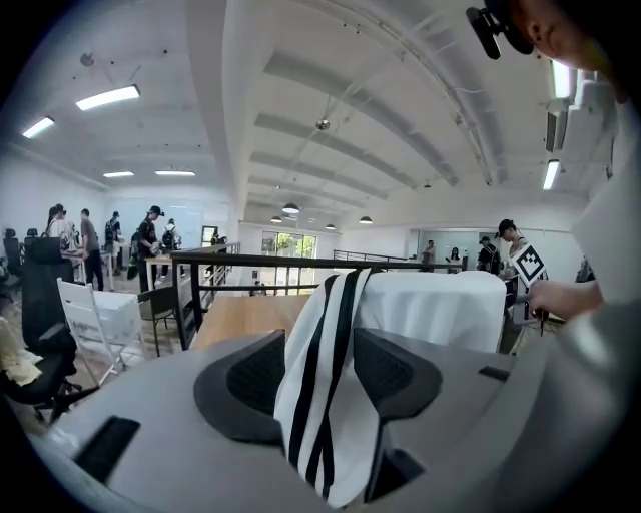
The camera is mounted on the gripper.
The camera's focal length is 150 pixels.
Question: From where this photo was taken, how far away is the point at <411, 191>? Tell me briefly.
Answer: The depth of the point at <411, 191> is 5.247 m.

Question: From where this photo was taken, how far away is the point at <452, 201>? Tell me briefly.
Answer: The depth of the point at <452, 201> is 4.150 m.

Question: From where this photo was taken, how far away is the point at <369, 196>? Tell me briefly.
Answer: The depth of the point at <369, 196> is 6.373 m.

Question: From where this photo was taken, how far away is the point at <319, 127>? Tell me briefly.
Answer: The depth of the point at <319, 127> is 1.820 m.

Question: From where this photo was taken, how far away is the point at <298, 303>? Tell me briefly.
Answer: The depth of the point at <298, 303> is 1.012 m.

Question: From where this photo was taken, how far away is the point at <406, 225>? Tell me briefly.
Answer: The depth of the point at <406, 225> is 5.525 m.

